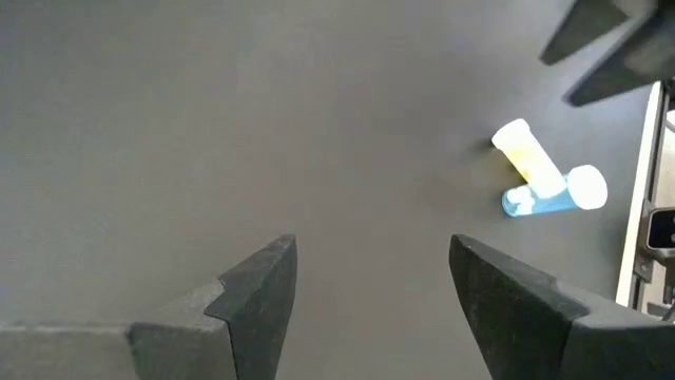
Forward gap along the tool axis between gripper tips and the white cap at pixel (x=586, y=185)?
Around 10.5 cm forward.
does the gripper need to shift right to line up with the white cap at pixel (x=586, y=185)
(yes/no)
Yes
